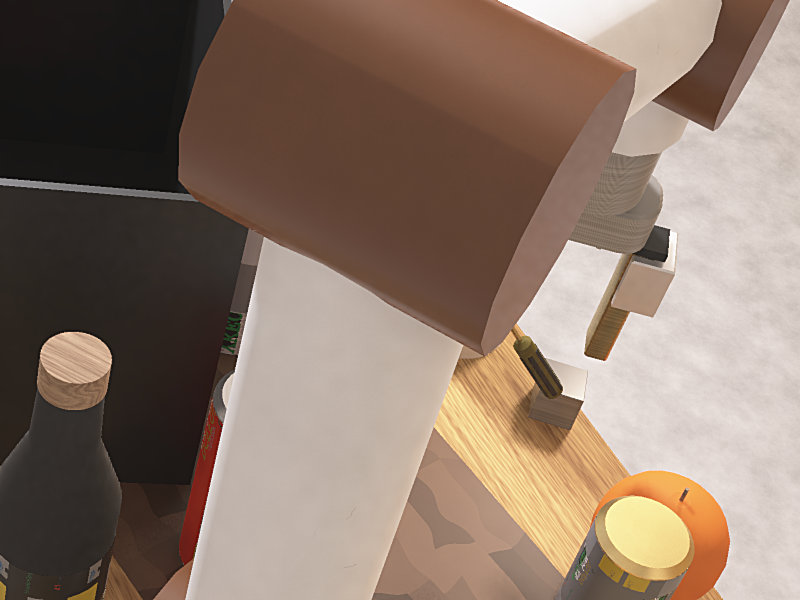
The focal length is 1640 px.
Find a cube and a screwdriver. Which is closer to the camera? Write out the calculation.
Cube: at (566, 403), depth: about 104.5 cm
Screwdriver: at (537, 366), depth: about 93.3 cm
Compare the depths: 93.3 < 104.5
Answer: screwdriver
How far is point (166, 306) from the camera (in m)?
0.850
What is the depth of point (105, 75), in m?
1.102
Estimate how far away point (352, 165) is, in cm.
42.8
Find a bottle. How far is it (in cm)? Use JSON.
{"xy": [61, 482], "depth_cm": 72.5}
